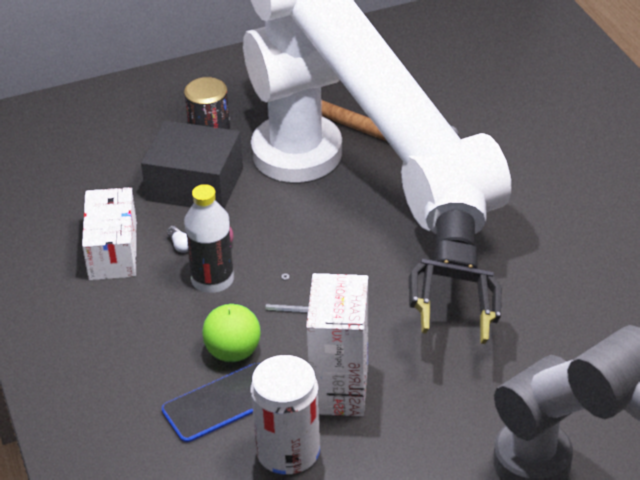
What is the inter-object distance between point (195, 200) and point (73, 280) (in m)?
0.249

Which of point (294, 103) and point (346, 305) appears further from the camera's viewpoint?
point (294, 103)

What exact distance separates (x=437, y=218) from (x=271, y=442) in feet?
1.373

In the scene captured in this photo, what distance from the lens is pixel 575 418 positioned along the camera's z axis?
1.891 metres

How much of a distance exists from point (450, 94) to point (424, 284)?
0.584m

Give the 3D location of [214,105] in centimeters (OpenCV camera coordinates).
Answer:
(-16.3, -20.8, 223.4)

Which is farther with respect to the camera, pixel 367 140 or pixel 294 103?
pixel 367 140

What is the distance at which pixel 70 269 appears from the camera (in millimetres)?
2128

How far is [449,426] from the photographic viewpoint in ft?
6.188

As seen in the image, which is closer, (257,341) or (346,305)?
(346,305)

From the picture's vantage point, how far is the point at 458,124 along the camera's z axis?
2363 millimetres

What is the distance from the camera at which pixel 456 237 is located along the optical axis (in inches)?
77.27

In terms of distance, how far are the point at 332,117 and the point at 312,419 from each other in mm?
717

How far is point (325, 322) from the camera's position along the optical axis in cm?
180.1

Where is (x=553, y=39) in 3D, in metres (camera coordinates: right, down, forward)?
(0.410, -0.352, 2.536)

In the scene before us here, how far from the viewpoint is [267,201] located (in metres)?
2.231

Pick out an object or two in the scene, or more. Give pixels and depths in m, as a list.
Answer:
- bottle (208, 242): 2.019 m
- jar (285, 414): 1.751 m

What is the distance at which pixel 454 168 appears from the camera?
2003 millimetres
